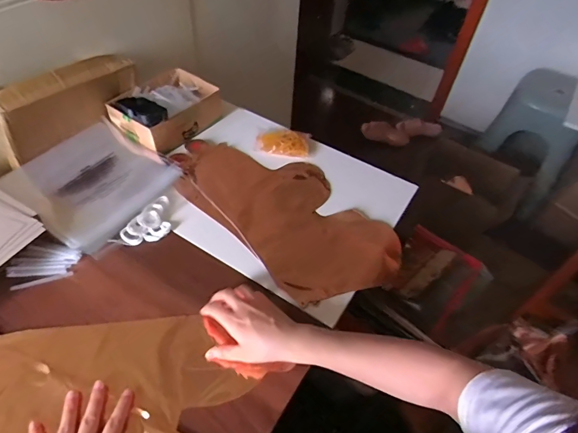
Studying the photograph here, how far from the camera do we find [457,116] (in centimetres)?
247.5

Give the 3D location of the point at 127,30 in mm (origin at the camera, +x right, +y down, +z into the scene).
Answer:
(-343, -395, 812)

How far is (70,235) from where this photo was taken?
57.9 cm

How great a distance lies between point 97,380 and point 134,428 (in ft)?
0.238

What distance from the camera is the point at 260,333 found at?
18.21 inches

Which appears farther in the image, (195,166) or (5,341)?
(195,166)

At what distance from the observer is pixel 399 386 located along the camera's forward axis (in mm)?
455

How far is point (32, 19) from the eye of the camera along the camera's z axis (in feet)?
2.340

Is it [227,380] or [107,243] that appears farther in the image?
[107,243]

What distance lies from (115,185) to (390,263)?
47.7 centimetres

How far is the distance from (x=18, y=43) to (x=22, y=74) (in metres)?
0.056

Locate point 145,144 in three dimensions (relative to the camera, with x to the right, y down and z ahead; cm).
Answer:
(-26.7, -13.4, 71.0)

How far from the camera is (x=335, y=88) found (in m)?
2.551

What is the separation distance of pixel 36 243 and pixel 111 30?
47.7 cm

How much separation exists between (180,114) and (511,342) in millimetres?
877

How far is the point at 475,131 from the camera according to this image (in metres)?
2.431

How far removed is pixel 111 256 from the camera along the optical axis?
0.576 meters

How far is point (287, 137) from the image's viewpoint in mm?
751

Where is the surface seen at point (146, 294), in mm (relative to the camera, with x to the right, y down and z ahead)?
(-200, 110, 540)

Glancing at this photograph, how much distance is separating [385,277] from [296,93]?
2224mm

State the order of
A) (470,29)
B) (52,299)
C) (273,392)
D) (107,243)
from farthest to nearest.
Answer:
1. (470,29)
2. (107,243)
3. (52,299)
4. (273,392)

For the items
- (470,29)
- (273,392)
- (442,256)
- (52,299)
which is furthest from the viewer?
(470,29)

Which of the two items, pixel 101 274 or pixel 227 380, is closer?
pixel 227 380
